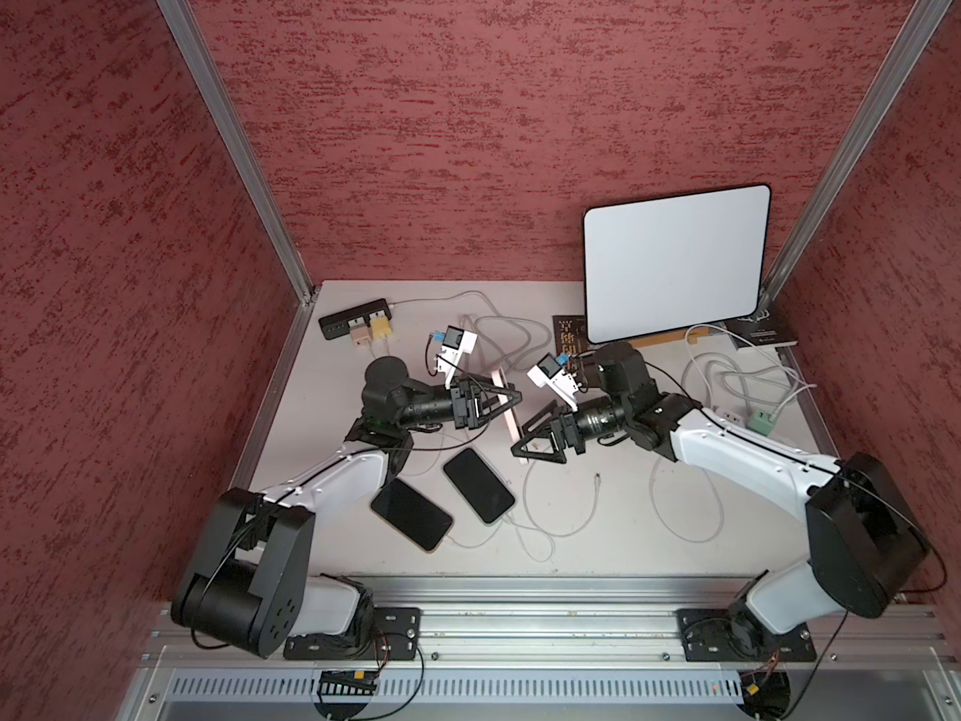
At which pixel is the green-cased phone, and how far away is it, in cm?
(480, 485), 89.9 cm
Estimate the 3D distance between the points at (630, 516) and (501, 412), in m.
0.36
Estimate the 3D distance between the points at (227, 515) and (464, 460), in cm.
51.6
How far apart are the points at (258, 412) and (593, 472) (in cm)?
73.1
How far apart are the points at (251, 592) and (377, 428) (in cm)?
28.1
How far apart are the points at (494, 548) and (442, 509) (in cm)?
11.7
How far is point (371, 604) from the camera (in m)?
0.68
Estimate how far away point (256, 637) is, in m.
0.41
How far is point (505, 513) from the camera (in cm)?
86.6
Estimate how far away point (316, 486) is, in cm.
51.5
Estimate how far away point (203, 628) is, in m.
0.42
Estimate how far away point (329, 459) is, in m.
0.58
